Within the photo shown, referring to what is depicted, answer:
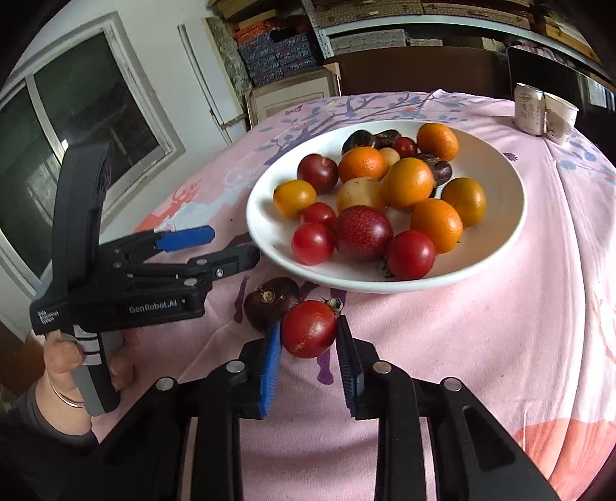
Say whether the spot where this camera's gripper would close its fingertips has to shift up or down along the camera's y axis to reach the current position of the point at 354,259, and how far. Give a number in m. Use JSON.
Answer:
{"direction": "up", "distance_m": 0.039}

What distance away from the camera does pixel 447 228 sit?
12.8cm

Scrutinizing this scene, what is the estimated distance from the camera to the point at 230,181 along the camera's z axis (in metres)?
0.353

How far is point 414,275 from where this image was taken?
0.125m

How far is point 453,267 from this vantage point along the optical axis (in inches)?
4.88

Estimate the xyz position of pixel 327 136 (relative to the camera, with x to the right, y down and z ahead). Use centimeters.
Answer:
(2.3, -16.3, 27.7)

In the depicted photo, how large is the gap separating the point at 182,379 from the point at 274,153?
1.200ft

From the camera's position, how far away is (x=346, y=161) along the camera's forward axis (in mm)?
197

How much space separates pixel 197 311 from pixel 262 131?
532 millimetres

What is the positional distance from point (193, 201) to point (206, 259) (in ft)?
0.884

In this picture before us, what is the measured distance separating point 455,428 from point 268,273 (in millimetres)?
174

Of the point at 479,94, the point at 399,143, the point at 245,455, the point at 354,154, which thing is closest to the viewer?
the point at 245,455

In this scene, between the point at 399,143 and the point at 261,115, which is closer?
the point at 399,143

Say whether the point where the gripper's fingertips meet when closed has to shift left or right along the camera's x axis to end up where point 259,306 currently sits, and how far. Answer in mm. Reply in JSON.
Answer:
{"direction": "left", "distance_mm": 35}

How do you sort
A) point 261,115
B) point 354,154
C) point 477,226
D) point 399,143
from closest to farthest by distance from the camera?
point 477,226, point 354,154, point 399,143, point 261,115

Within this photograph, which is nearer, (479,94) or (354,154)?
(354,154)

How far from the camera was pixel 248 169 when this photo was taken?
1.192 feet

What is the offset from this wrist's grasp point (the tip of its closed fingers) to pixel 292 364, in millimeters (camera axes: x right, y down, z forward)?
(-12, 27, 9)

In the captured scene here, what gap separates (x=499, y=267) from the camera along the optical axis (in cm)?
13.1

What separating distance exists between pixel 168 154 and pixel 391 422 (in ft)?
4.992

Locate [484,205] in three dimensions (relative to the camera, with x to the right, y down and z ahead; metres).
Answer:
(0.126, -0.041, 0.134)

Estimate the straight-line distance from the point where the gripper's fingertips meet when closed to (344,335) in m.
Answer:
0.031

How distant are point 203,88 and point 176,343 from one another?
1.527m

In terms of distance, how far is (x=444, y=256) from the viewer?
14.3 cm

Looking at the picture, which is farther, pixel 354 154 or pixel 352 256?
pixel 354 154

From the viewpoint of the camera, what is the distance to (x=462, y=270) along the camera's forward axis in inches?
4.12

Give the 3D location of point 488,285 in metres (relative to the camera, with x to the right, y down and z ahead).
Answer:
(0.121, 0.015, 0.127)
